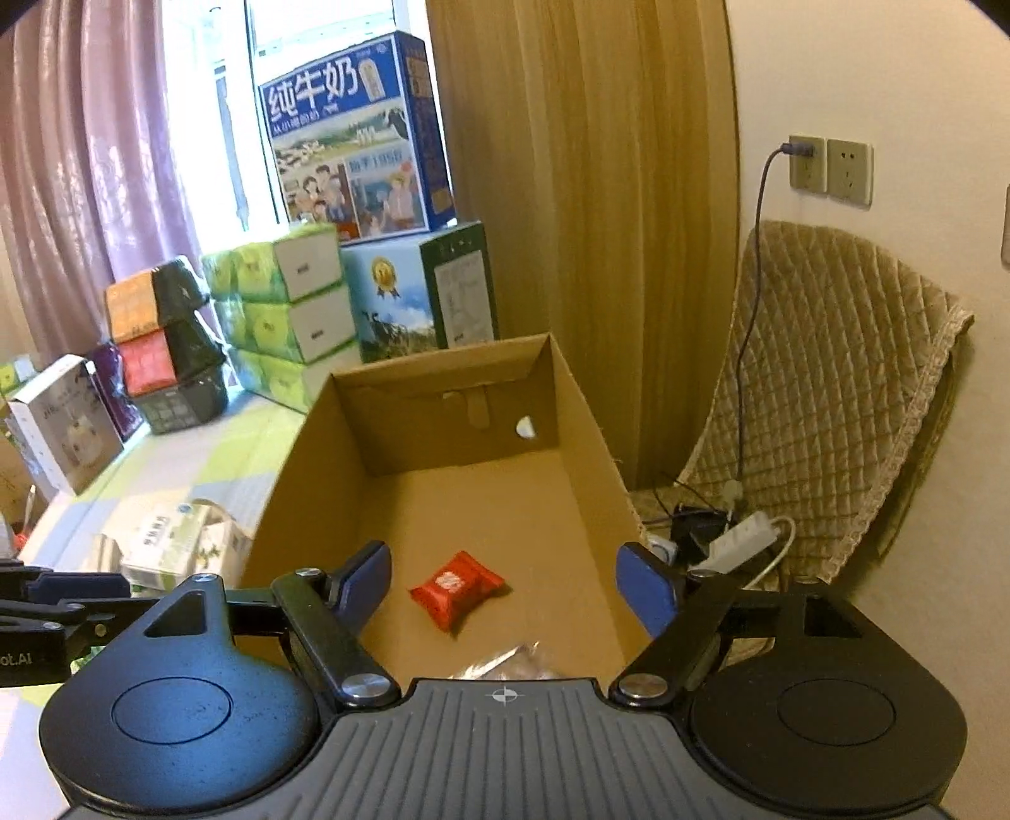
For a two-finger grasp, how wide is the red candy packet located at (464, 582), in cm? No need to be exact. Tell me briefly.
About 4 centimeters across.
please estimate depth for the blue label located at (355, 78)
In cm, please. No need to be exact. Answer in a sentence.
Its depth is about 44 centimeters.
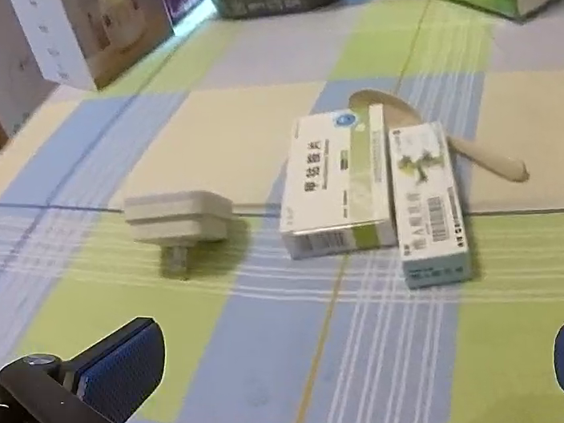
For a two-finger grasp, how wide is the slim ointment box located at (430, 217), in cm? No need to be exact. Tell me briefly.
About 4 centimeters across.
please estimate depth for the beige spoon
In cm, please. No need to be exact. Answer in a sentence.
Its depth is about 45 centimeters.
